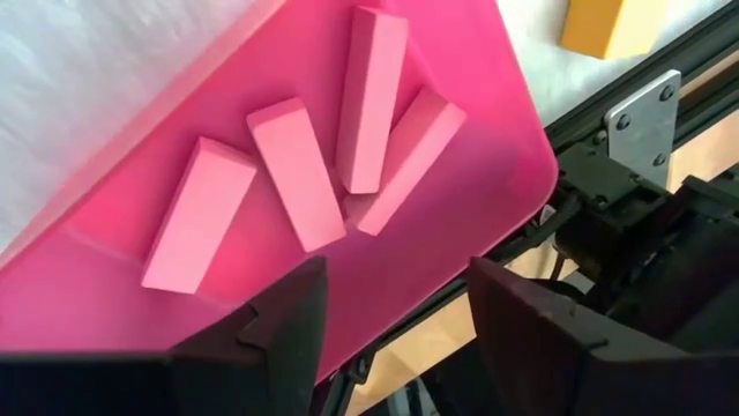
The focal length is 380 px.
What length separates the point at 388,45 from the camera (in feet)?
0.468

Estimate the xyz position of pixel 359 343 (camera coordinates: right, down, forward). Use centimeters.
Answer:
(-0.4, 6.4, 17.6)

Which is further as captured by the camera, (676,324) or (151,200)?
(151,200)

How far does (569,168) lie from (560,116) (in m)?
0.041

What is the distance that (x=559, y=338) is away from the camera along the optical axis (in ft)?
0.219

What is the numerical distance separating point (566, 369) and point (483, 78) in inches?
4.26

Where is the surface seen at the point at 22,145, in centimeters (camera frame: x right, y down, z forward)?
(-13.2, -2.4, 14.1)

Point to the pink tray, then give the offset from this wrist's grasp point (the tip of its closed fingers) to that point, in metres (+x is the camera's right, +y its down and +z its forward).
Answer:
[463, 220], offset (0.035, -0.013, 0.073)

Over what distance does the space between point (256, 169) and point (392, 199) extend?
2.62 inches

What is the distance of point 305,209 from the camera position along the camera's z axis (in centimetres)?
18.2

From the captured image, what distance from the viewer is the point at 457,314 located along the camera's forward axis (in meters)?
0.322

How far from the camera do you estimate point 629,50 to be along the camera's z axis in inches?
7.02

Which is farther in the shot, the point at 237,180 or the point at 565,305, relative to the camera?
the point at 237,180

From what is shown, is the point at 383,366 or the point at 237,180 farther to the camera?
the point at 383,366

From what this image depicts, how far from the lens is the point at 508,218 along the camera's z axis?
16.7cm

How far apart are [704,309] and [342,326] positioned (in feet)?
0.483

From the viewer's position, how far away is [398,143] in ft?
0.596

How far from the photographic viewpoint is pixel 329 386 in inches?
7.55
